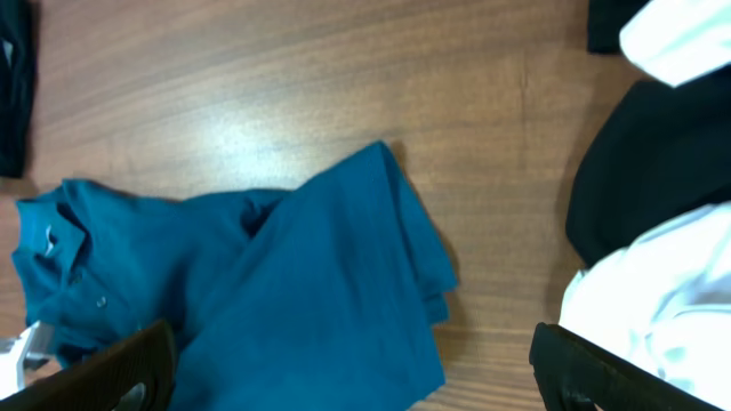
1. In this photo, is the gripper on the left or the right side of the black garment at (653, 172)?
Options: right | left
left
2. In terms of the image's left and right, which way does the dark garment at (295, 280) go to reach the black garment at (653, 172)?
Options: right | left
right
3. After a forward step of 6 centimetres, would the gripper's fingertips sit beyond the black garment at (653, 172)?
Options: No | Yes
No
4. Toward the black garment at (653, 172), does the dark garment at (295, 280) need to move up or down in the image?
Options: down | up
up
